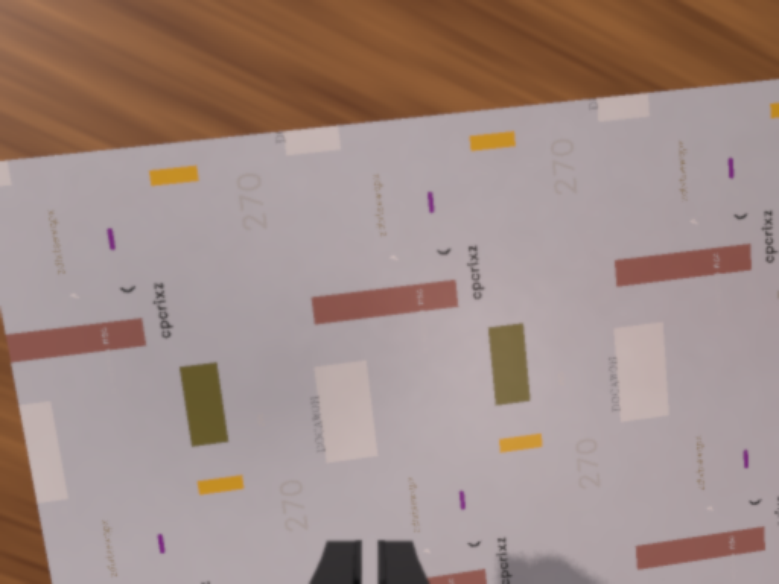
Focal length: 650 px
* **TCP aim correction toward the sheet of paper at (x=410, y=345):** Right by 1.3 centimeters, then up by 3.4 centimeters.
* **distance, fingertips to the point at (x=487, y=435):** 8.1 centimeters.
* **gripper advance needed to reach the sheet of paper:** 7.1 centimeters.
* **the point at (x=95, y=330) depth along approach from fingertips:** 6.5 centimeters.
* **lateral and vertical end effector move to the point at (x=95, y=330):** Left by 8.5 centimeters, then up by 4.1 centimeters.
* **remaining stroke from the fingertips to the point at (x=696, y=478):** 7.4 centimeters.
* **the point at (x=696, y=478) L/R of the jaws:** Right.
